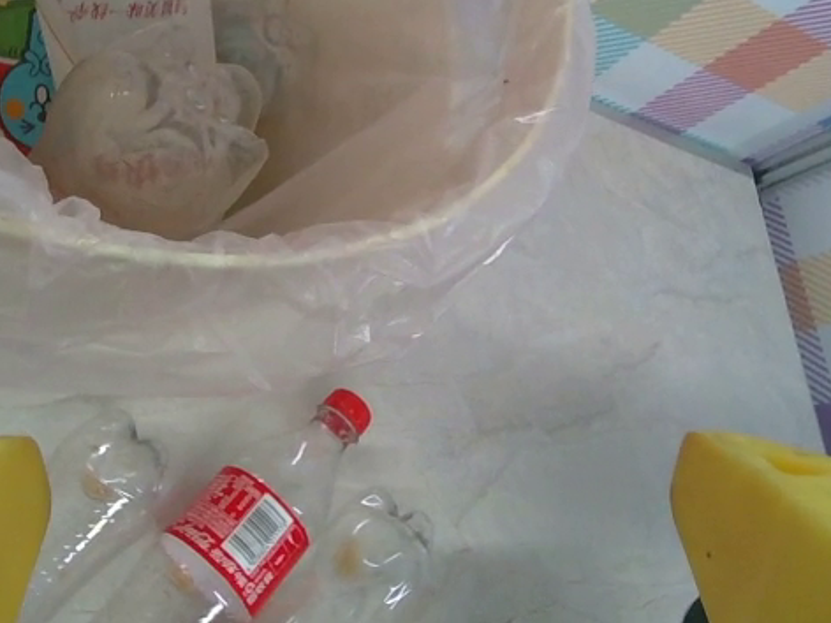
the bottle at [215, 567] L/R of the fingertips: left
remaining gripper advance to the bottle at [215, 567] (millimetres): 148
